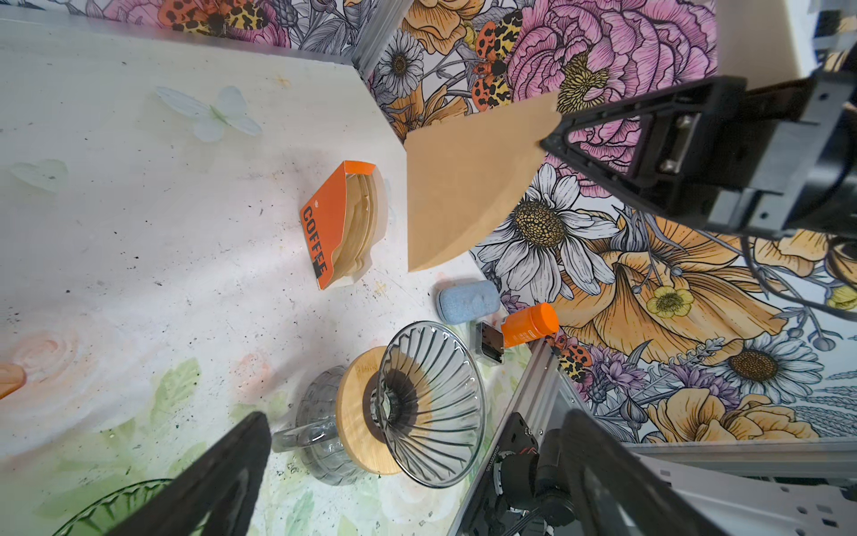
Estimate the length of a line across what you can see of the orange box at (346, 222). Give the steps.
Physical size ≈ 11.4 cm
Edges: (304, 233), (386, 213)
Size in pixels = √((386 − 304)² + (233 − 213)²) = 84 px
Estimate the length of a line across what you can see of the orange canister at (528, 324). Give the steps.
Physical size ≈ 9.8 cm
Edges: (502, 332), (557, 316)
Size in pixels = √((557 − 502)² + (332 − 316)²) = 57 px
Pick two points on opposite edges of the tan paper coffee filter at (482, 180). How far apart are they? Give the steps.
Physical size ≈ 7.1 cm
Edges: (466, 116), (495, 227)
Size in pixels = √((495 − 466)² + (227 − 116)²) = 115 px
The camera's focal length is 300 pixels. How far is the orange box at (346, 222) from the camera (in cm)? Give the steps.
Distance from the camera = focal length × physical size / size in pixels = 300 × 11.4 / 84 = 40.7 cm
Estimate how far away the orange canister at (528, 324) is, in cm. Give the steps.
Distance from the camera = focal length × physical size / size in pixels = 300 × 9.8 / 57 = 51.6 cm
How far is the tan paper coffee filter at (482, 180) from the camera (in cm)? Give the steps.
Distance from the camera = focal length × physical size / size in pixels = 300 × 7.1 / 115 = 18.5 cm
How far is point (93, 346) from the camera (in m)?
0.251
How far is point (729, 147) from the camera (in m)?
0.148
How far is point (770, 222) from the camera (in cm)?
13.7
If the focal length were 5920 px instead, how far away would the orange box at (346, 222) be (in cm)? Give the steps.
Distance from the camera = focal length × physical size / size in pixels = 5920 × 11.4 / 84 = 803.4 cm
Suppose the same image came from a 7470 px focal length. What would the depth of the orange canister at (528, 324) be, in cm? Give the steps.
Distance from the camera = focal length × physical size / size in pixels = 7470 × 9.8 / 57 = 1284.3 cm
